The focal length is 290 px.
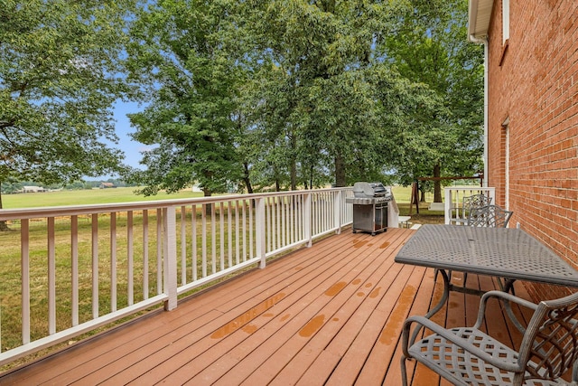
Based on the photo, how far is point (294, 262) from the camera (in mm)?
4215

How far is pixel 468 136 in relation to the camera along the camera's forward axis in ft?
40.3

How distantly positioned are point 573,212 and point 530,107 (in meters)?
1.59

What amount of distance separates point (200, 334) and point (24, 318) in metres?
1.10

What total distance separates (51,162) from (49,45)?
4305mm

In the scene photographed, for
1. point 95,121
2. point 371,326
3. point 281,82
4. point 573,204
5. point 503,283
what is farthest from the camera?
point 95,121

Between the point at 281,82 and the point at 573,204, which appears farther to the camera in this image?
the point at 281,82

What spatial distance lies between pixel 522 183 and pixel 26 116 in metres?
13.5

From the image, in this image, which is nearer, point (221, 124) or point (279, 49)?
point (279, 49)

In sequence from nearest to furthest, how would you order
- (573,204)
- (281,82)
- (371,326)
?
1. (573,204)
2. (371,326)
3. (281,82)

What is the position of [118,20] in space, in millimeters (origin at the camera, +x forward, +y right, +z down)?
(12766, -7445, -7544)

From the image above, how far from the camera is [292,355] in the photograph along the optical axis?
77.7 inches

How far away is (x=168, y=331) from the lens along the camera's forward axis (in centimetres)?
232

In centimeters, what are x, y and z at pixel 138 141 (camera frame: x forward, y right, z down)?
(1407, -725, -248)

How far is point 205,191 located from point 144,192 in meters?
2.97

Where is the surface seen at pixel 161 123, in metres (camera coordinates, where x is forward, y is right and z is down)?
(13.44, -5.88, -3.20)

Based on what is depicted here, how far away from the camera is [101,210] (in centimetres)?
212

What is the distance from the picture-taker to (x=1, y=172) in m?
10.6

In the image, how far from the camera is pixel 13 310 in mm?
4016

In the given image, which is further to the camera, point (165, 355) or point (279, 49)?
point (279, 49)

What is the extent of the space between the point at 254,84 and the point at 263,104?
728 millimetres

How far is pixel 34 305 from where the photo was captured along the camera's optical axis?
424 centimetres

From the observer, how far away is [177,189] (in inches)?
560
